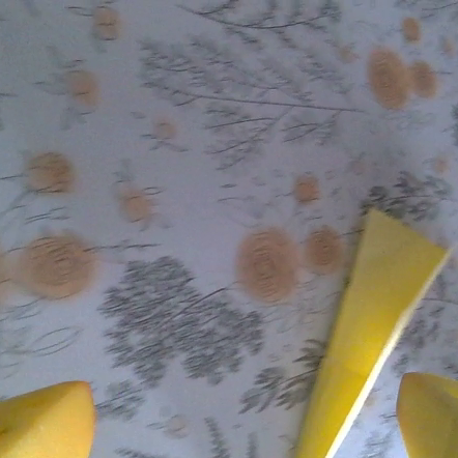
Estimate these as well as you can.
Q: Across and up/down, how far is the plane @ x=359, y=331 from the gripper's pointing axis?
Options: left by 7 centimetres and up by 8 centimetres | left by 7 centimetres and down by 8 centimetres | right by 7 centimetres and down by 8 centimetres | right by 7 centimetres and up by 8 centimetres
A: right by 7 centimetres and down by 8 centimetres
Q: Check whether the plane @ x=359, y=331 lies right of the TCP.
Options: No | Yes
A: Yes
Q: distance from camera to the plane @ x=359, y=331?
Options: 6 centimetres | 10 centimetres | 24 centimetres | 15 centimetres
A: 24 centimetres
